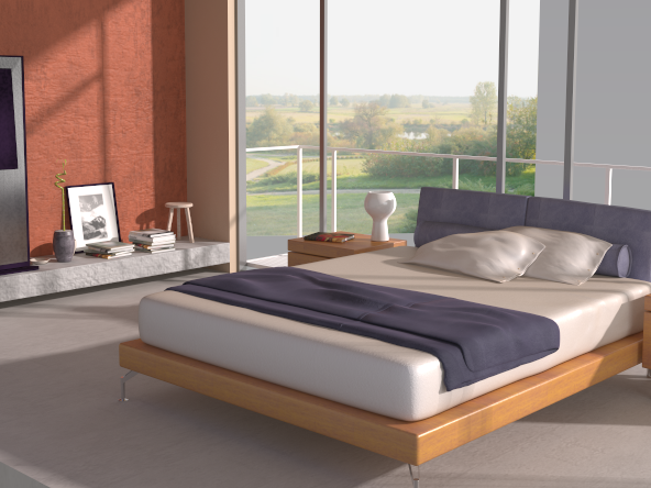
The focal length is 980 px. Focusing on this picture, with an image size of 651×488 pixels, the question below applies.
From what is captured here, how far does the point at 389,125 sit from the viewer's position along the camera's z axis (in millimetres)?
25676

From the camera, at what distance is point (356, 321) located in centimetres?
444

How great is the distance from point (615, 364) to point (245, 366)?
190 centimetres

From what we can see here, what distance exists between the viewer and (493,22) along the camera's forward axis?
2558 centimetres

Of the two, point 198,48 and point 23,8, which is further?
point 198,48

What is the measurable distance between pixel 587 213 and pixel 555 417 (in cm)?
142

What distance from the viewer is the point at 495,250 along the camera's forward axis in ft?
18.4

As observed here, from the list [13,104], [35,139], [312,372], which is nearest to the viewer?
[312,372]

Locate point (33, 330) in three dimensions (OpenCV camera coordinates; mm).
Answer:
(-1964, 578, 6604)

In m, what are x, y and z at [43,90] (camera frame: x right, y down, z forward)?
(-2.24, -1.22, 7.69)

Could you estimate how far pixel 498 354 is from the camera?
422 centimetres

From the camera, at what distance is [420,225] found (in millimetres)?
6437

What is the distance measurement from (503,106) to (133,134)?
3.36 m

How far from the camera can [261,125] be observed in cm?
2524

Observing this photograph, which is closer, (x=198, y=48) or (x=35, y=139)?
(x=35, y=139)

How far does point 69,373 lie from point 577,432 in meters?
2.84

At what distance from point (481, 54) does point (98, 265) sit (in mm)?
19741

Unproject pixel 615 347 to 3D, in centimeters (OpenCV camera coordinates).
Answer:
(149, 53, 505)

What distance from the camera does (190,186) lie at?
882 centimetres

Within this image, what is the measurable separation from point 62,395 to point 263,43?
67.4 feet

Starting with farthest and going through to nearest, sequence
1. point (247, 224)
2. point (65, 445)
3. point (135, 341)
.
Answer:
1. point (247, 224)
2. point (135, 341)
3. point (65, 445)

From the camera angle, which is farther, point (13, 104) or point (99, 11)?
point (99, 11)

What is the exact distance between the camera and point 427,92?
25658mm
